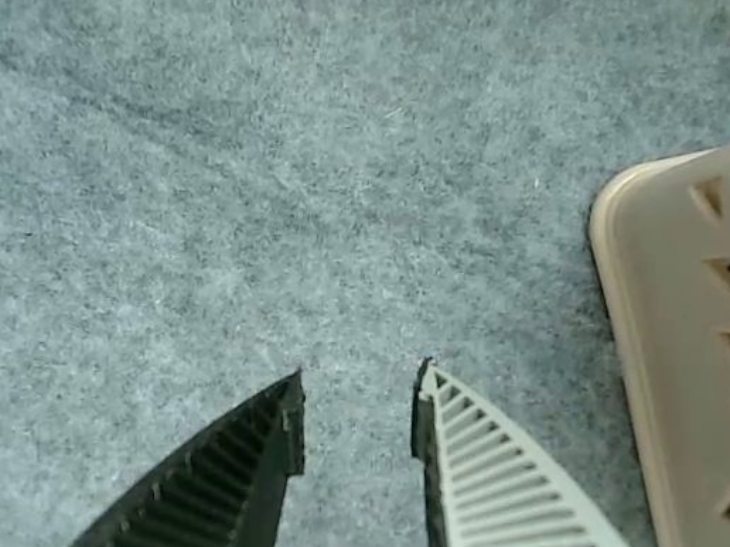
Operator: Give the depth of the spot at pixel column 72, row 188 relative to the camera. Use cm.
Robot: 17 cm
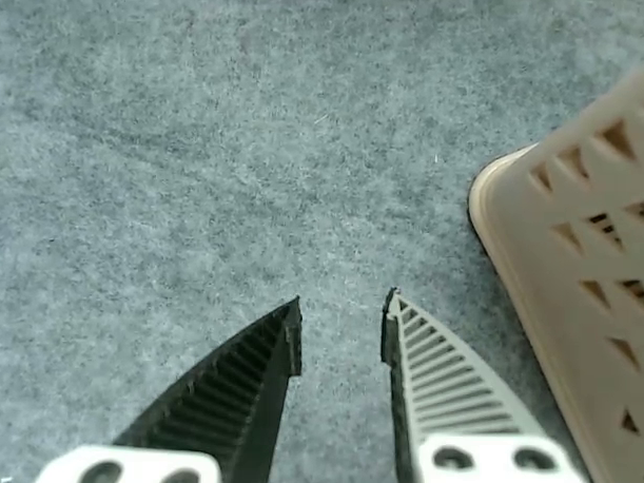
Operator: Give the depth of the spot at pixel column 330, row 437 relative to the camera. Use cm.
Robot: 16 cm
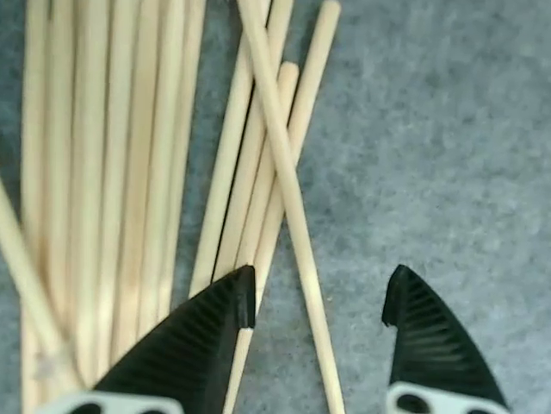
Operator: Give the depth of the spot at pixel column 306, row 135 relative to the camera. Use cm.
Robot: 12 cm
